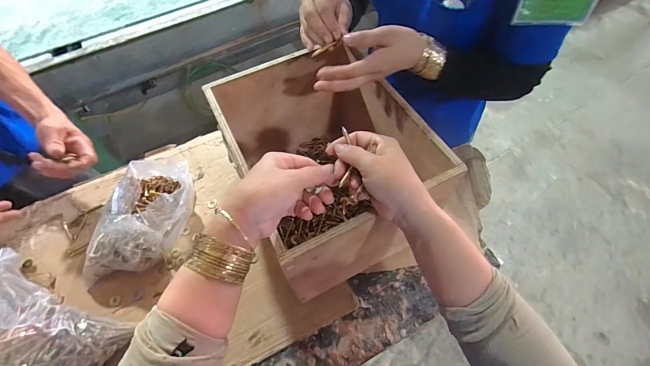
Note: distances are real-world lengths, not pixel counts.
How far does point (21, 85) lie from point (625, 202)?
232.2cm

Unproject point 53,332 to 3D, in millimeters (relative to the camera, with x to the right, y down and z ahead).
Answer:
(-403, 222, 454)

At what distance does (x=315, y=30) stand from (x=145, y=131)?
1.951m

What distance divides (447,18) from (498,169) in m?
1.372

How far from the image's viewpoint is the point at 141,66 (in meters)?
1.346

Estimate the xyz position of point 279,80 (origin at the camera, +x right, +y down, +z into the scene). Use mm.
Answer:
(-80, -182, 541)

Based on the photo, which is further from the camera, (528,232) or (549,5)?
(528,232)

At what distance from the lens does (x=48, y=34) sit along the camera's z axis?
49.33 inches

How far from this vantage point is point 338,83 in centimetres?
43.5

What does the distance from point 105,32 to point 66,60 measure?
184mm

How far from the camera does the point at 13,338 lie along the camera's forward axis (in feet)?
1.438

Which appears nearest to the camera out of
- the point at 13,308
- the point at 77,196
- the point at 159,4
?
the point at 13,308

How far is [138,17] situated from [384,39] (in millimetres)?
1342

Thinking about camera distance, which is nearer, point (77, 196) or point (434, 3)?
point (434, 3)

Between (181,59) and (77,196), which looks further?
(181,59)

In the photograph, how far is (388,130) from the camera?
1.694ft

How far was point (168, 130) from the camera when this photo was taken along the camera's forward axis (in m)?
2.034

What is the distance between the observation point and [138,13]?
130.8 centimetres

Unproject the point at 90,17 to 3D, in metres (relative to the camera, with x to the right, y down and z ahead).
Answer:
(-0.998, -0.702, 1.303)

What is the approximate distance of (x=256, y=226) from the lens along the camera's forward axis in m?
0.279

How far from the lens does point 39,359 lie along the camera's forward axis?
0.439 meters

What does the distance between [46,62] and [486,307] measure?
159.7 centimetres

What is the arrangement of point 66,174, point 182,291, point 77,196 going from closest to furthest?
point 182,291, point 66,174, point 77,196
